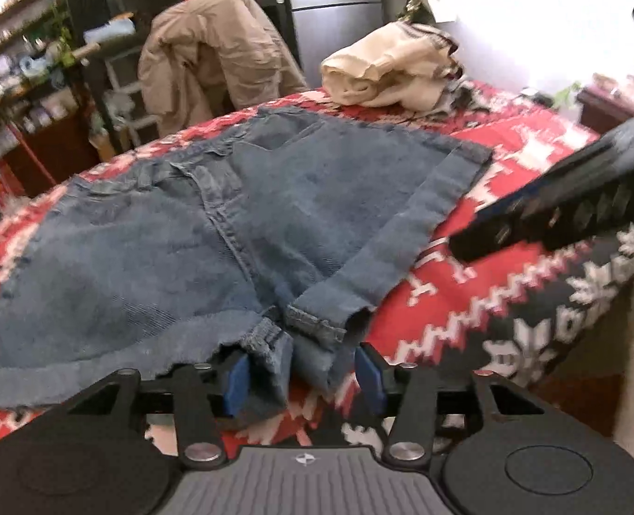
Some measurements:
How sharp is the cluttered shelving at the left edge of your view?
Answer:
It looks blurry, with few clear details.
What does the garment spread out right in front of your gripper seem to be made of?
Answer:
It seems to be made of denim.
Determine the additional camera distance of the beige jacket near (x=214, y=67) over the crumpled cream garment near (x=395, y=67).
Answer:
24.3 inches, approximately.
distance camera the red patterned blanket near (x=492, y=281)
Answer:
Roughly 8.4 inches.
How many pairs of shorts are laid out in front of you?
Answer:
One pair
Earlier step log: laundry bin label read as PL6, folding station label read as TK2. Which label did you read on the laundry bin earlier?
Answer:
The laundry bin label was read as PL6.
